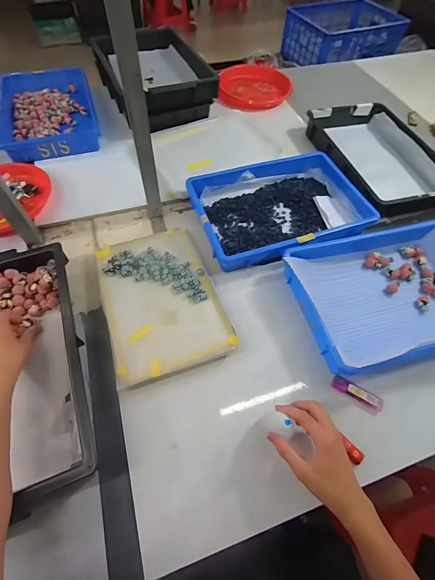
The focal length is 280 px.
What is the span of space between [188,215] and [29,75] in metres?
0.74

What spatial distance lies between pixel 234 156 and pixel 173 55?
463 millimetres

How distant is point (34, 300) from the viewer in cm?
51.1

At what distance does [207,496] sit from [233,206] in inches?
21.98

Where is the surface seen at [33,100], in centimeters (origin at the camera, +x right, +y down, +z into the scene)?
(-56.4, -58.2, 83.0)

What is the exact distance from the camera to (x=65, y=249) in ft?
1.96

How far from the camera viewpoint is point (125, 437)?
42.6 cm

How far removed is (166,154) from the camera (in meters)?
0.72

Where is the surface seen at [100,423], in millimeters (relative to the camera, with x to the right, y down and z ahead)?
(-179, 202, 437)

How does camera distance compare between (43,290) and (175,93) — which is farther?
(175,93)

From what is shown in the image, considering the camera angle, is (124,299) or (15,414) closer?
(15,414)

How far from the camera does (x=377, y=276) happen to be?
1.960 ft

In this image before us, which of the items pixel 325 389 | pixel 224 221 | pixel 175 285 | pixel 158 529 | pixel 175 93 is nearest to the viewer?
pixel 158 529

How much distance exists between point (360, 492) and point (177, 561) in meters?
0.24

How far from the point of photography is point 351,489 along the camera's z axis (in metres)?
0.35

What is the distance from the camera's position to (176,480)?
408mm

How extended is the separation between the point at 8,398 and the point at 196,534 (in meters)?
0.31

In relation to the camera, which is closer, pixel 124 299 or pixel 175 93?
pixel 124 299

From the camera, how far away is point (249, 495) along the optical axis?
0.40m

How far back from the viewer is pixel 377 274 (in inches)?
23.59

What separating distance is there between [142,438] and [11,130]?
0.87m

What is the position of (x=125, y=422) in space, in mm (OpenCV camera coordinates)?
(-141, 199, 435)

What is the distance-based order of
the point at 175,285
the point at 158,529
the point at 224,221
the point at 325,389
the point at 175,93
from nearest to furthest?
the point at 158,529 < the point at 325,389 < the point at 175,285 < the point at 224,221 < the point at 175,93
